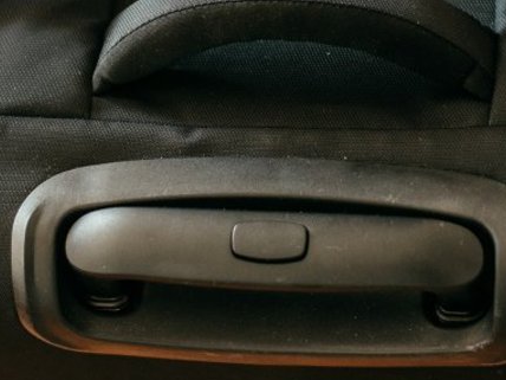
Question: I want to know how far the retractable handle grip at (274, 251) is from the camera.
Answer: Approximately 716 millimeters.

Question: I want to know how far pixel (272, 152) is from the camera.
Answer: Approximately 750 millimeters.

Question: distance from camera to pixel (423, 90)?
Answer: Approximately 762 millimeters.

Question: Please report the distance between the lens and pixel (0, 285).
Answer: Approximately 751 millimeters.

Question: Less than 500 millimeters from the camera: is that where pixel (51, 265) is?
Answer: No.

